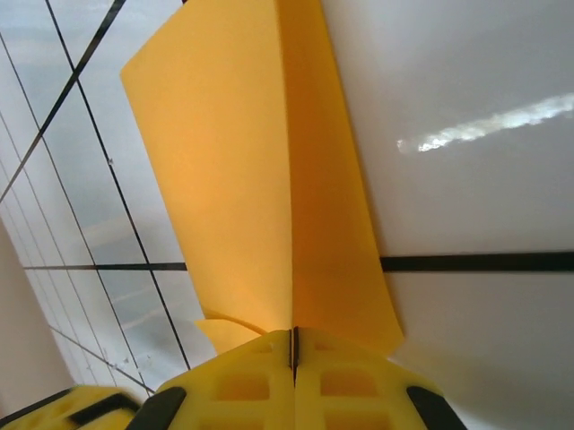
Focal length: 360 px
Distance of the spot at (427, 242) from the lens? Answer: 7.4 cm
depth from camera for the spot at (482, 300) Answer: 7.0 cm
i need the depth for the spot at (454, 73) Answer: 6.0 cm
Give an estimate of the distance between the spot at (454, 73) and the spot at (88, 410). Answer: 15.9 cm
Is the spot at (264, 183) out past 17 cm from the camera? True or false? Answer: False
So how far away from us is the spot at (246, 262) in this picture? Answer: 11.6 cm
